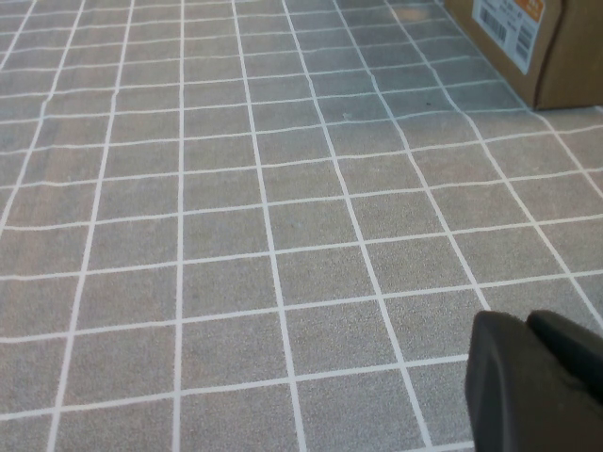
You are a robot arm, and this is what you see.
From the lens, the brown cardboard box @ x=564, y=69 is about 38 cm away.
